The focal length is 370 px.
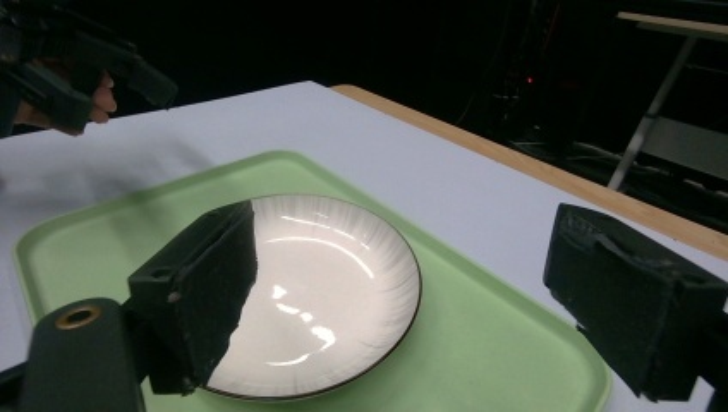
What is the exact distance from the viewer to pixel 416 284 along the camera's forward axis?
0.26 metres

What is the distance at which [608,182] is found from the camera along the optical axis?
1722 millimetres

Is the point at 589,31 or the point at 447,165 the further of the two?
the point at 589,31

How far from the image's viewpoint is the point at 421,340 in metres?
0.25

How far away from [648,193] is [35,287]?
211.6 centimetres

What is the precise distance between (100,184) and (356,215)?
27.6cm

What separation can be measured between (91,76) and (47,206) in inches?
5.61

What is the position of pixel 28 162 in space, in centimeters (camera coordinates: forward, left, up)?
(41.0, 37.1, 4.8)

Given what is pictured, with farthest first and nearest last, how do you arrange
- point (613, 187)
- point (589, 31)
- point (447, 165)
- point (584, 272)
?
point (589, 31), point (613, 187), point (447, 165), point (584, 272)

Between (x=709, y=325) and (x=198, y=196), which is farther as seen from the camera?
(x=198, y=196)

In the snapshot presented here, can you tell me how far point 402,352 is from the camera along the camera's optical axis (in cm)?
24.4

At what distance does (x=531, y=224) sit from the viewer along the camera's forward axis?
376 mm

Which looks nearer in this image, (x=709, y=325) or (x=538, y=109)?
(x=709, y=325)

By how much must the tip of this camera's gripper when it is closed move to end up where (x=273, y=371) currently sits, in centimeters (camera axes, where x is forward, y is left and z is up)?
(11.0, 6.2, -9.3)

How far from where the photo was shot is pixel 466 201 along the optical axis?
0.40 m

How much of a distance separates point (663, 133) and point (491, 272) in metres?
1.60

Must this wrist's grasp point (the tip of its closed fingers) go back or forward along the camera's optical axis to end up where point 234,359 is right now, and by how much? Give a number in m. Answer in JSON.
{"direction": "forward", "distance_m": 0.114}

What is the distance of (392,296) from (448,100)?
1696 millimetres

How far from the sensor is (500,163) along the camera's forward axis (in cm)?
47.9

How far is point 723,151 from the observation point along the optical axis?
136.0cm

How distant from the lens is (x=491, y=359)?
0.800 feet

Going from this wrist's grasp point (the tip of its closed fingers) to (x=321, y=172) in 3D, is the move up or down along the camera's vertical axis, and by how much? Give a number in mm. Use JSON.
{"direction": "up", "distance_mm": 43}

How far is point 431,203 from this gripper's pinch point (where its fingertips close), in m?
0.29

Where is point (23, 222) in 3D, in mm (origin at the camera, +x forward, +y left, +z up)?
(328, 301, -15)

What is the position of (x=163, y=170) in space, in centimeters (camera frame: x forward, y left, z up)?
(41.3, 22.2, 3.9)

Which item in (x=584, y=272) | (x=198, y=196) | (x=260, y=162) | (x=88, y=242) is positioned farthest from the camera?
(x=260, y=162)

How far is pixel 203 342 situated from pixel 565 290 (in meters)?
0.08
